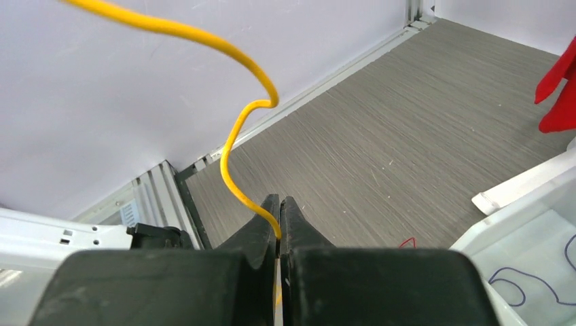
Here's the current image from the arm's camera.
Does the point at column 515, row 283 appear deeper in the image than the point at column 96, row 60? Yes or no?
No.
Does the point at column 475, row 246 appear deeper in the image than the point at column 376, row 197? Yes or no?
No.
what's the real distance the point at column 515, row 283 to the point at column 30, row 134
roughly 76.6 centimetres
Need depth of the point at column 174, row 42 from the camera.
53.5 centimetres or so.
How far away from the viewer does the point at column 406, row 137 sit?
Somewhere near 51.8 centimetres.
